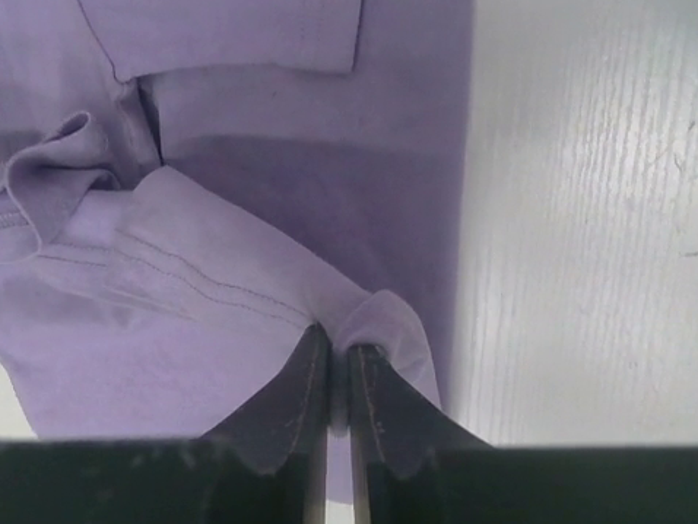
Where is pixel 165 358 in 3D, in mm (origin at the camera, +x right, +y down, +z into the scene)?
(-86, 45, 264)

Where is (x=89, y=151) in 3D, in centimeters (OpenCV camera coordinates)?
(-10.1, -4.3, 22.1)

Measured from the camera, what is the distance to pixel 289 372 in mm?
108

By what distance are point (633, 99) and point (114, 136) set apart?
0.20 metres

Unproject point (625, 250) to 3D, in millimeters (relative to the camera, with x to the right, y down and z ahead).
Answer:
(101, -4, 209)

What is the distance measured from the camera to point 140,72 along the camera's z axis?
0.23m

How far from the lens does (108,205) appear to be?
211 mm

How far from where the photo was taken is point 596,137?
0.20 metres

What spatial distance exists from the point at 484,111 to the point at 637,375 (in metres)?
0.12

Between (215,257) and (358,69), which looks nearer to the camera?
(215,257)

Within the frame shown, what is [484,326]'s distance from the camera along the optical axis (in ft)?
0.77

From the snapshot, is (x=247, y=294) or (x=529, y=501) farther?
(x=247, y=294)

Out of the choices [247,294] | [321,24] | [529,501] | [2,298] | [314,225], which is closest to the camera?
[529,501]

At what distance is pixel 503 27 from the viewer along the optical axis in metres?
0.19

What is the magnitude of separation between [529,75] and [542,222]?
0.05 metres

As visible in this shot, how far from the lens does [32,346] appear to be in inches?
10.72

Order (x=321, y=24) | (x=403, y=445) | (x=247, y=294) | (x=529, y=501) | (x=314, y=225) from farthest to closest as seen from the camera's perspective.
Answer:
(x=314, y=225), (x=321, y=24), (x=247, y=294), (x=403, y=445), (x=529, y=501)

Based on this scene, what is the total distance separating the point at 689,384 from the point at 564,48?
0.448ft

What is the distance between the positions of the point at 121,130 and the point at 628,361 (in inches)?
8.88

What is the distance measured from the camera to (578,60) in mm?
191

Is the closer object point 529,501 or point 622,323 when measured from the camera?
point 529,501

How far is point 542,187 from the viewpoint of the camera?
0.685 ft

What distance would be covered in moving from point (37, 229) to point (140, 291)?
0.151ft
